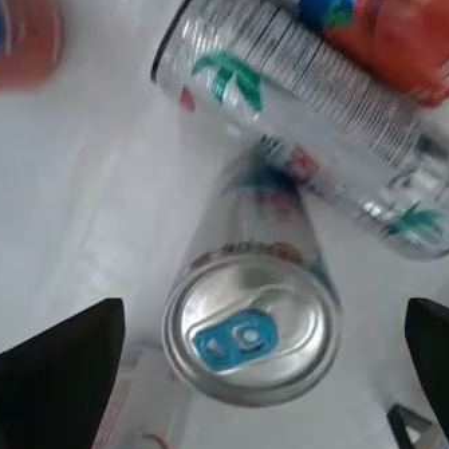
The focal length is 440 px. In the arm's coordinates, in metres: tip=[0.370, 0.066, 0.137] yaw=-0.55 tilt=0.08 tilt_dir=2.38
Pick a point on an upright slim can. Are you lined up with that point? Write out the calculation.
Upright slim can: pixel (249, 329)
Where the gripper would land: (260, 290)
Offset right in the picture ~ -0.003 m
Offset up in the picture ~ -0.012 m
Picture right, in the arm's axes = (cos(yaw), sin(yaw)) = (cos(-0.55), sin(-0.55)) = (0.853, -0.523)
Picture up, in the arm's axes = (-sin(yaw), cos(yaw)) = (0.523, 0.853)
Move = offset right * picture right + offset up * picture up = -0.003 * (0.853, -0.523) + (-0.012) * (0.523, 0.853) = (-0.009, -0.009) m
New position = tip + move = (0.370, 0.066) + (-0.009, -0.009) = (0.361, 0.057) m
Distance to move = sqrt((-0.009)**2 + (-0.009)**2) = 0.013 m
Lined up (within 0.02 m)? 0.013 < 0.02, so yes
